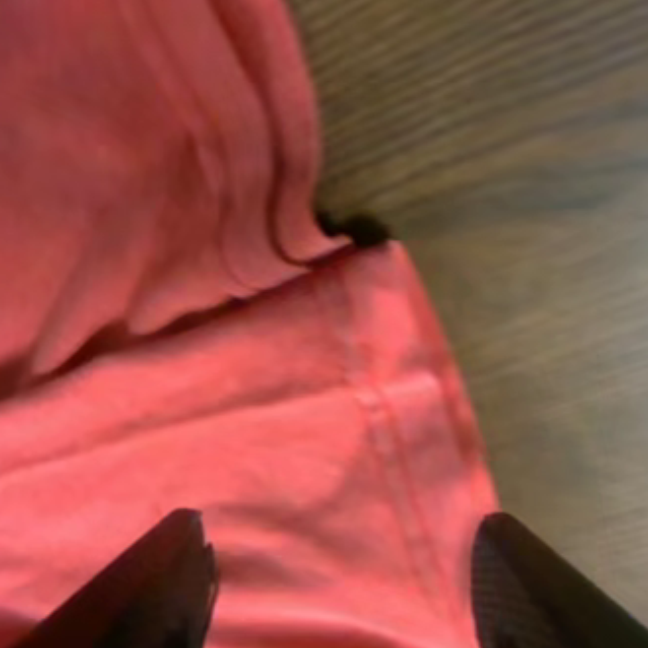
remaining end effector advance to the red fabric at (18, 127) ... 3.1 inches
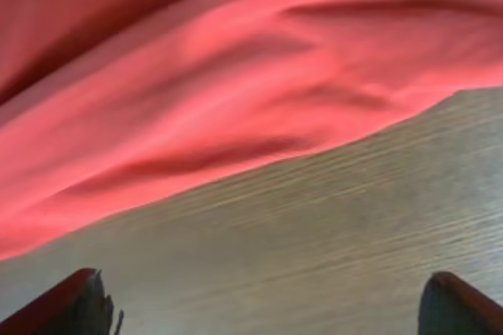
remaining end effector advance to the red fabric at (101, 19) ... 6.0 inches
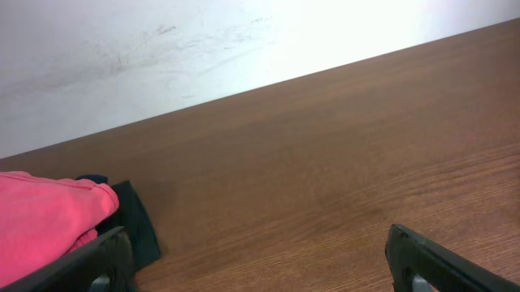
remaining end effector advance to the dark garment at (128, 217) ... 7.4 inches
